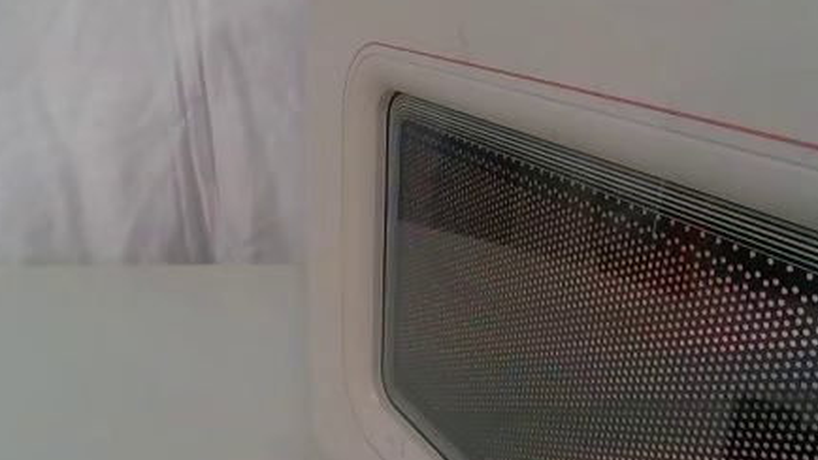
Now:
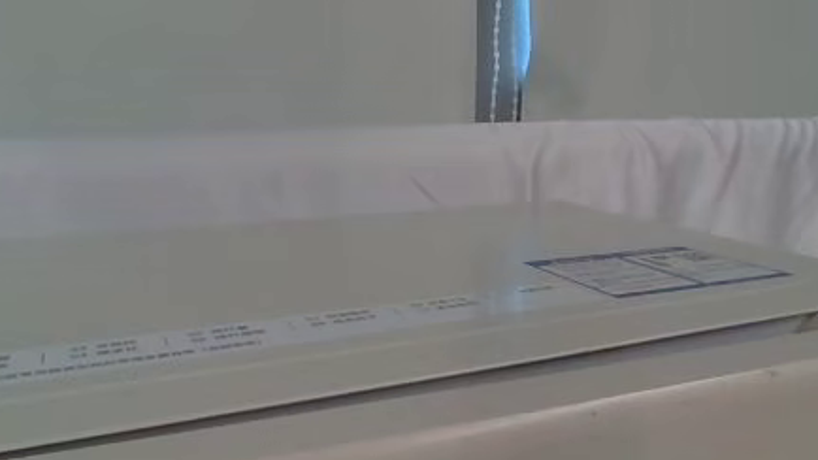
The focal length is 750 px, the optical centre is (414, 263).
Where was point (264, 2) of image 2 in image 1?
out of view
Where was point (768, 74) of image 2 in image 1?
out of view
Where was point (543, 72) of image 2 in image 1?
out of view
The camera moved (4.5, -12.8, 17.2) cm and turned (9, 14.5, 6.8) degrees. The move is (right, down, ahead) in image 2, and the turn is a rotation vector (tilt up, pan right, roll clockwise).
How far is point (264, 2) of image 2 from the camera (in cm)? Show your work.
Same point in image 1: out of view, so can't triangulate
Depth by eye: about 73.9 cm
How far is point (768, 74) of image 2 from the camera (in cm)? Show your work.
Same point in image 1: out of view, so can't triangulate
Depth by eye: about 95.5 cm
